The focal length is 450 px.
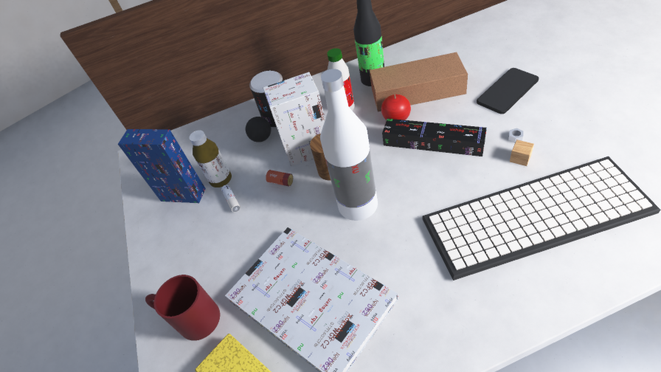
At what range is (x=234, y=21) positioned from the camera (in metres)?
1.18

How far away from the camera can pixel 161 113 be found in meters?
1.29

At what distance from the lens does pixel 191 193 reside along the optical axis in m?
0.91

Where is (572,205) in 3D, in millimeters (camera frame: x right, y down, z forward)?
(408, 33, 759)

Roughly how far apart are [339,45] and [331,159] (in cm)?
73.7

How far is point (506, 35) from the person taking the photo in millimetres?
1111

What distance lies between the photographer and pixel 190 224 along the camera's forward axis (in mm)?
898

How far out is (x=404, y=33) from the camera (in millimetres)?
1408

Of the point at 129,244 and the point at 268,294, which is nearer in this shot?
the point at 268,294

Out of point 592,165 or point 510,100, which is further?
point 510,100

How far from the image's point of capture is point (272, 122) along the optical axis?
3.360ft

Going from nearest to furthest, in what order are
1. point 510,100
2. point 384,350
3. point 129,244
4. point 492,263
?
point 384,350 < point 492,263 < point 129,244 < point 510,100

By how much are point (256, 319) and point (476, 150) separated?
51.4 cm

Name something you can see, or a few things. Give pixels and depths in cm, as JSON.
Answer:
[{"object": "keyboard", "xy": [536, 216], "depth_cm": 75.6}, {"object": "box", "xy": [162, 164], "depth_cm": 84.6}, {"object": "ball", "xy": [258, 129], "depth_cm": 97.5}, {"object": "battery", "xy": [279, 178], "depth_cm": 90.4}]

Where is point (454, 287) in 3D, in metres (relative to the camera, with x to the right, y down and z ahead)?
(0.199, 0.162, 0.719)

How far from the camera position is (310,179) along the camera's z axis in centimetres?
91.9

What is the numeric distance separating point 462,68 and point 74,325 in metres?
1.65

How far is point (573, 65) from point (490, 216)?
1.560 feet
